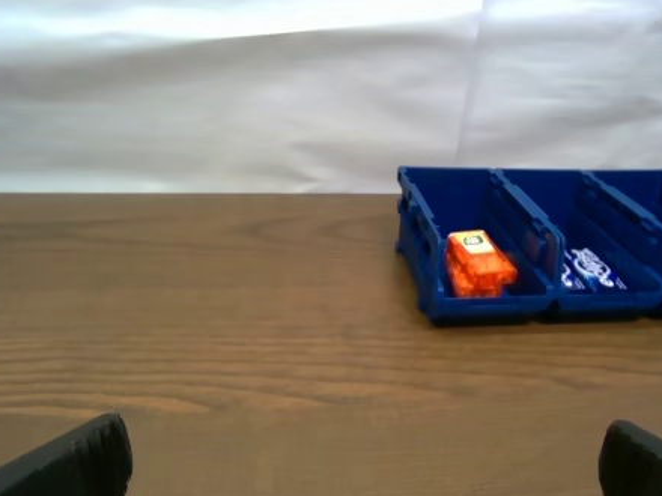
How far left/right must the TCP travel to sit in line with the orange candy? -> That's 0.083 m to the right.
How far does the blue packet at [592, 269] sit to either side of the jaws? -> 0.181 m to the right.
How far away from the viewer does the orange candy sit? -> About 0.398 m.
how far is the blue packet at [592, 269] in front of gripper along the direction its pointing -> Close to 0.311 m.
